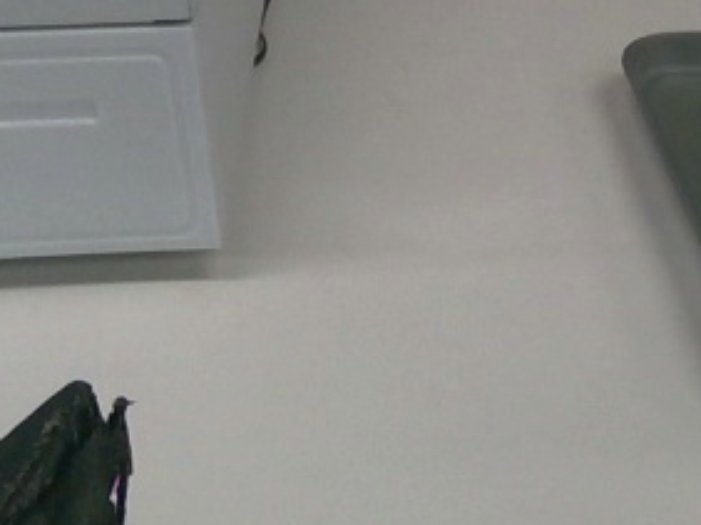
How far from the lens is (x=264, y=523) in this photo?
0.267m

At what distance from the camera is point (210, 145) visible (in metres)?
0.320

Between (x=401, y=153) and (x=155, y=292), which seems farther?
(x=401, y=153)

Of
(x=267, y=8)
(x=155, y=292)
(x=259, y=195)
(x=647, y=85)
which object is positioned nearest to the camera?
(x=155, y=292)

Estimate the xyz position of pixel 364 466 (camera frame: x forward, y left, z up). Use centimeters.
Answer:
(28.1, -0.4, -5.5)

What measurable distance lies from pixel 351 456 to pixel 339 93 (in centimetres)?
23.3

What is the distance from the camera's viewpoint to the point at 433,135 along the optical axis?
0.437 meters

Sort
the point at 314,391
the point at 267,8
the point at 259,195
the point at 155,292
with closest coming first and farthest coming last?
the point at 314,391 < the point at 155,292 < the point at 259,195 < the point at 267,8

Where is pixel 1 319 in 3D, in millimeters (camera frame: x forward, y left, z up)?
(339, 114, -18)

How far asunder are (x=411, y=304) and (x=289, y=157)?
0.372ft

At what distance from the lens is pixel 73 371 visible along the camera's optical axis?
31.8cm

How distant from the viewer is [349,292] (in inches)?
13.58

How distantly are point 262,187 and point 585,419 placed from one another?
0.171 m

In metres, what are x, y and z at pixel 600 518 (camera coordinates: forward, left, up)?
(0.262, -0.064, -0.066)

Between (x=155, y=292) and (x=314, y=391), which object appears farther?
(x=155, y=292)

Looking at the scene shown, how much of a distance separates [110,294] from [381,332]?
0.094m

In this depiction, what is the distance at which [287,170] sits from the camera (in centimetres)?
41.6

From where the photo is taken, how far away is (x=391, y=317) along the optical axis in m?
0.334

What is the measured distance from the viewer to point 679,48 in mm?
465

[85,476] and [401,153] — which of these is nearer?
[85,476]

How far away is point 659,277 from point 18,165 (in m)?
0.215

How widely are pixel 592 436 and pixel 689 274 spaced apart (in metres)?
0.090

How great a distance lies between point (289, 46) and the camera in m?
0.522
